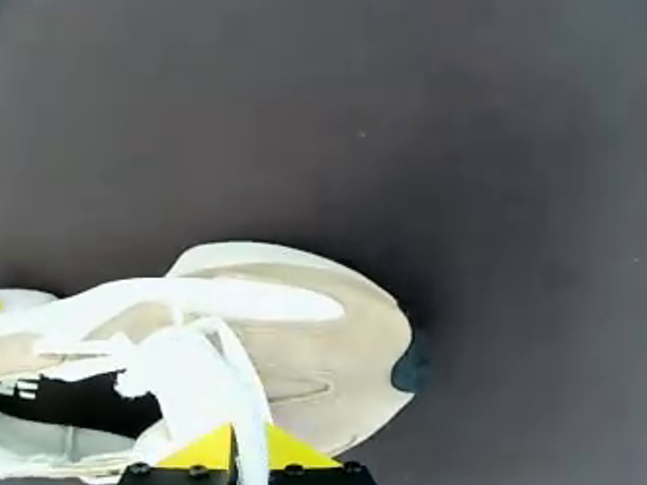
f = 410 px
In the real scene, the spot at (x=341, y=108) and the spot at (x=454, y=116) are separated by 5.7cm, point to point.
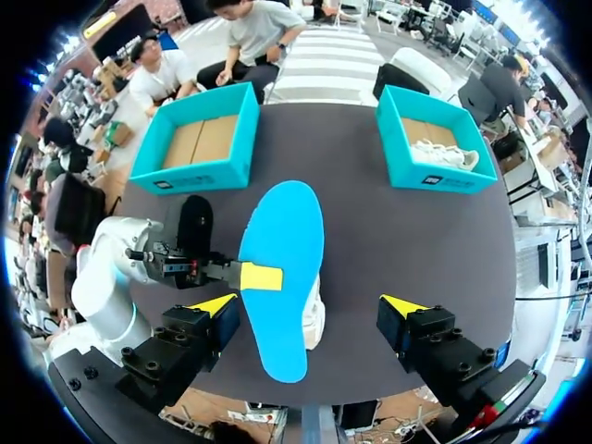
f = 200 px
In the real scene, the spot at (x=428, y=301) and the spot at (x=408, y=206) are separated by 28.2cm, point to point.
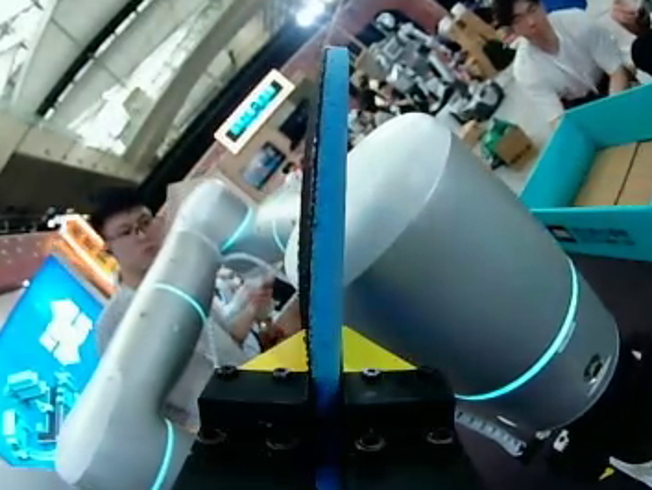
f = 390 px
In the real scene, the spot at (x=154, y=176) and the spot at (x=301, y=6) are separated by 449.0cm, point to point.
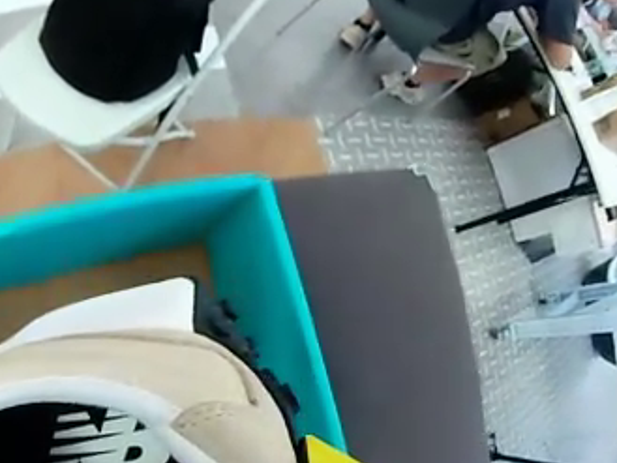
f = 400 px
In the real scene, the spot at (x=526, y=179) and the spot at (x=300, y=293) are separated by 201.9cm, point to point.
